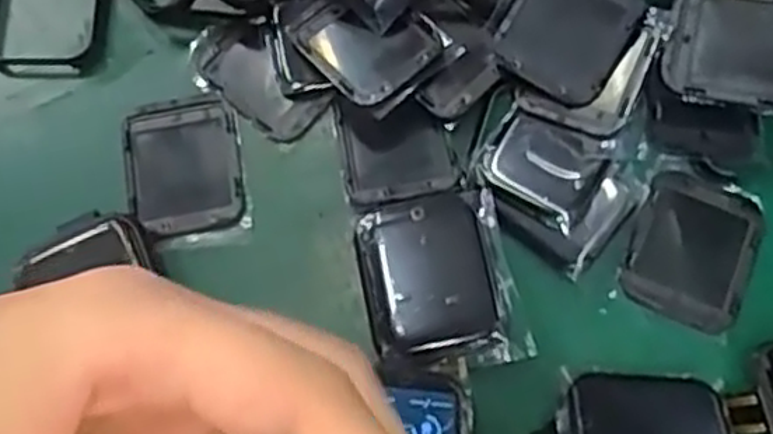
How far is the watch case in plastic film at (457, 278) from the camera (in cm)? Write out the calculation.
Edges: (429, 196), (471, 368)
Actual span ≈ 4.8 cm
Span in the image = sqrt((471 - 429)^2 + (368 - 196)^2) = 177 px
Focal length ≈ 890 px
Depth = focal length * actual span / span in the image = 890 * 4.8 / 177 = 24.1 cm
